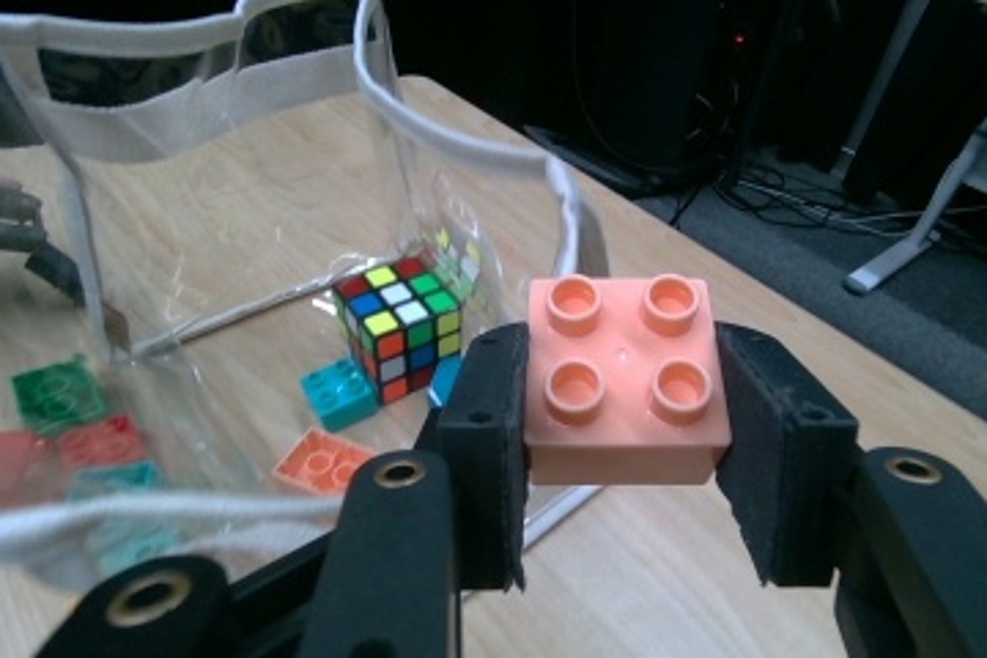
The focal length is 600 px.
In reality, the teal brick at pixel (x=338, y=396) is 3.3 cm wide.
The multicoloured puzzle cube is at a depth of 33.1 cm.
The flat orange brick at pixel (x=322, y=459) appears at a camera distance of 30.4 cm.
